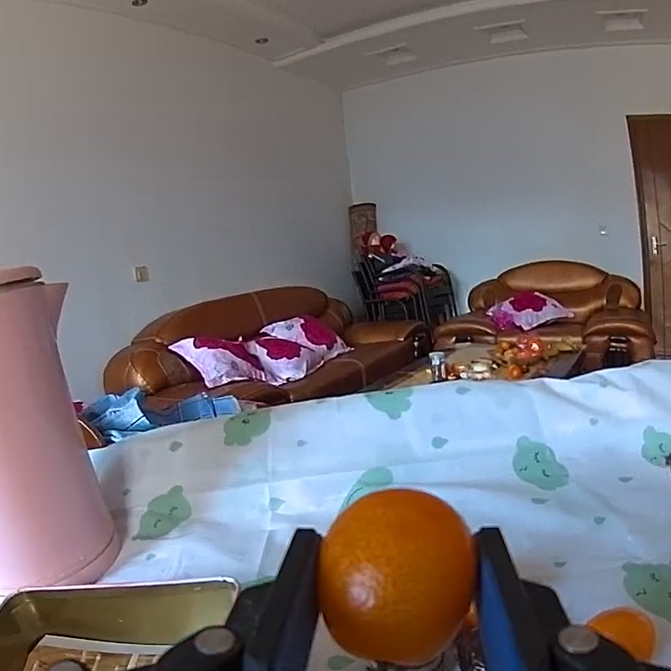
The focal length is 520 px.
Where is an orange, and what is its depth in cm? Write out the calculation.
Position in the image: (399, 556)
Edges: (318, 570), (476, 583)
Apparent size = √((476 - 318)² + (583 - 570)²) = 159 px
Physical size ≈ 3.3 cm
Distance = focal length · physical size / apparent size = 520 · 3.3 / 159 = 10.8 cm
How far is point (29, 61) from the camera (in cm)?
171.1
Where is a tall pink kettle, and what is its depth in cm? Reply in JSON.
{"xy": [24, 518], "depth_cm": 27.9}
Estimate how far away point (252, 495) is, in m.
0.409
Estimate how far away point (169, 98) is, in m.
2.644
